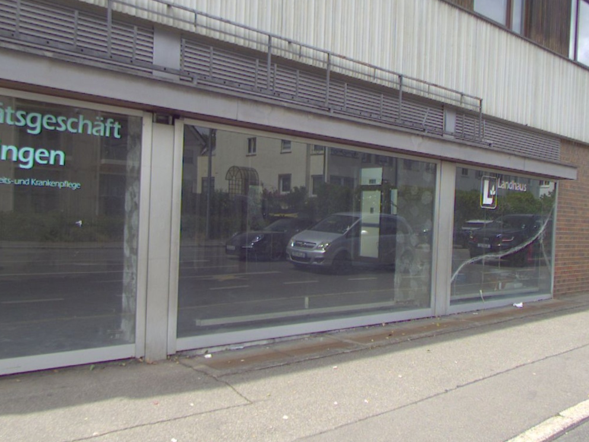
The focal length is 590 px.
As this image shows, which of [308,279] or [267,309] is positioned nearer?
[267,309]

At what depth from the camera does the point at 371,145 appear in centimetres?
787

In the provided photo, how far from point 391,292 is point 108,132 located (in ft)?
20.6

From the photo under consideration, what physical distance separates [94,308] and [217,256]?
18.2 feet

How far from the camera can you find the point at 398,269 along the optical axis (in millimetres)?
9357

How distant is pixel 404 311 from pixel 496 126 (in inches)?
143

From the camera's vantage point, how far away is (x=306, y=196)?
792 inches

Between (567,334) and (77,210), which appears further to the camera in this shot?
(77,210)

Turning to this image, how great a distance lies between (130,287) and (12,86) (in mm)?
2070

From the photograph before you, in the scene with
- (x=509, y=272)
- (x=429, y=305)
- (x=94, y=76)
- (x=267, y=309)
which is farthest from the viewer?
(x=509, y=272)

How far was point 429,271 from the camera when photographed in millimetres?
8985

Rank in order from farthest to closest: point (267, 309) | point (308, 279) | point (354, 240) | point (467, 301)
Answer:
point (354, 240), point (308, 279), point (467, 301), point (267, 309)

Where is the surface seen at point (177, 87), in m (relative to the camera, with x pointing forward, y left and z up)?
(5.33, 1.08, 1.17)

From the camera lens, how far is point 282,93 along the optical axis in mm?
6323

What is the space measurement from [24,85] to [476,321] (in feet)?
21.4

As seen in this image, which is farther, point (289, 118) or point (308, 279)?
point (308, 279)

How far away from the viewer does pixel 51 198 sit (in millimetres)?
10221

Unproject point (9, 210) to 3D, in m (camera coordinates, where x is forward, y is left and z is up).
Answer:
(9.50, 4.74, 0.17)

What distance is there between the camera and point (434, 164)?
8957 millimetres

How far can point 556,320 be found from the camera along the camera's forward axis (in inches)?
360

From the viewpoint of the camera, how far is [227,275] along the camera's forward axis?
11974 millimetres

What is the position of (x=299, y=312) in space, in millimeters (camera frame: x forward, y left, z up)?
(7286, -51, -1085)

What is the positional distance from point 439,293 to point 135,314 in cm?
499
